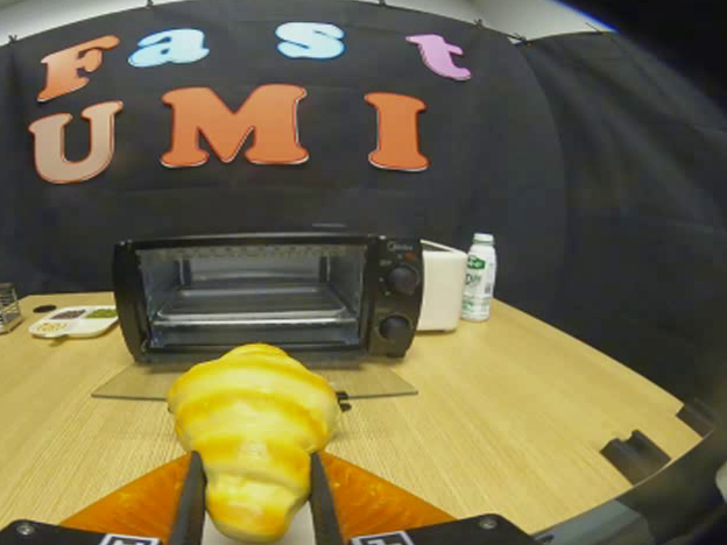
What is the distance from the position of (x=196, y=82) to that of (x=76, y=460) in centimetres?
101.7

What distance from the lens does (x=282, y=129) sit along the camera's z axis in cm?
92.1

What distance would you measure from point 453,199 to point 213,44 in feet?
2.707

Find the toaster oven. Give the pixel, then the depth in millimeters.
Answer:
(270,295), 522 millimeters

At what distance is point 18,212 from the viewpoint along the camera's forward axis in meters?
0.770

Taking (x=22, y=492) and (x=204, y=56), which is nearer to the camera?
(x=22, y=492)

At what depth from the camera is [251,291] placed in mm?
531

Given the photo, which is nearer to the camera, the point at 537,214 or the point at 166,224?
the point at 166,224

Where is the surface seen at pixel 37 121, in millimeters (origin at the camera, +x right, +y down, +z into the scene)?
(-879, -577, 729)

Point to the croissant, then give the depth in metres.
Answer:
(253,438), 0.120 metres

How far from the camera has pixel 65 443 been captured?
0.229 metres

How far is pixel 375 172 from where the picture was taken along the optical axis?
39.29 inches

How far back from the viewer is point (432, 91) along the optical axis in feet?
3.208

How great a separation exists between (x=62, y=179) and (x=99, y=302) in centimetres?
50.3

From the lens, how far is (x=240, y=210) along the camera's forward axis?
0.943m

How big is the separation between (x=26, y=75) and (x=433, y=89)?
1.230 meters

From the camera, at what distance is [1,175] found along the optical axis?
70.9cm

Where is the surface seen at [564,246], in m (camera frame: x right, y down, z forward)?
(0.685, -0.124, 1.150)

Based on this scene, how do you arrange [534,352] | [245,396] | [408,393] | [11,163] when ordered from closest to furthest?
[245,396] → [408,393] → [534,352] → [11,163]
